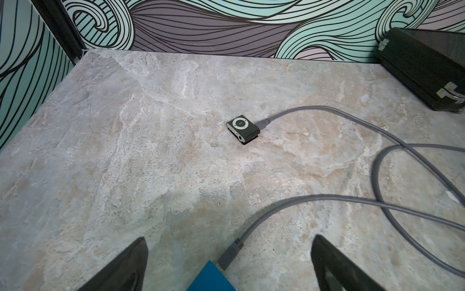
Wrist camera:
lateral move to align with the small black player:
1.7 centimeters to the right
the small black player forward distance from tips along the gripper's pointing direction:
15.5 centimeters
